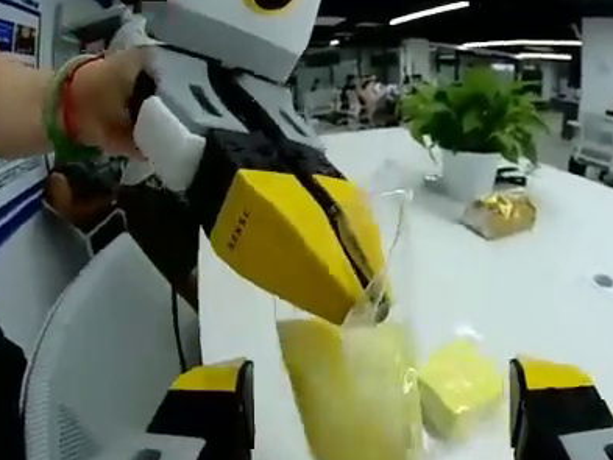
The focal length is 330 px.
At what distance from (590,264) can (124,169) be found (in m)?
1.321

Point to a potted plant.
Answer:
(481, 116)

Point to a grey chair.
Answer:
[99,381]

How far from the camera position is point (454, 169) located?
0.730 meters

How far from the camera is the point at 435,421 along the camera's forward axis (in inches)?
10.14

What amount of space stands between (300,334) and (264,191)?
41mm

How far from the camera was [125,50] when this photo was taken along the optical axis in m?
0.126

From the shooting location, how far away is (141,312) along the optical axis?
0.378 meters

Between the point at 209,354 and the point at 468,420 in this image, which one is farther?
the point at 209,354

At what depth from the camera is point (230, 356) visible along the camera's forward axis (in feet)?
1.298

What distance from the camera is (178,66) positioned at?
112 millimetres

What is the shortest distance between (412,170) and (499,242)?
21.75 inches

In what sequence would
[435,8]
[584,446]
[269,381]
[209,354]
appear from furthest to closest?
[435,8] → [209,354] → [269,381] → [584,446]

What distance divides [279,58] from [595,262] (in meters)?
0.613

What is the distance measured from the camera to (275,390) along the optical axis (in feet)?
1.109

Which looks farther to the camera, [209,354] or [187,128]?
[209,354]

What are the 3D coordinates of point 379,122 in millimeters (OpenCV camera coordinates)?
(1113, -1705, 4918)

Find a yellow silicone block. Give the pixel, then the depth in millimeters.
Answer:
[348, 431], 81 millimeters

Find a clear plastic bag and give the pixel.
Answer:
[392,259]

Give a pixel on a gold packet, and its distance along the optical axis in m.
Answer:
(501, 214), 0.549 m

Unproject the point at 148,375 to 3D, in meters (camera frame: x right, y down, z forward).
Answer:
(-0.193, 0.165, 0.329)

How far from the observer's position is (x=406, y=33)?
5.017 meters
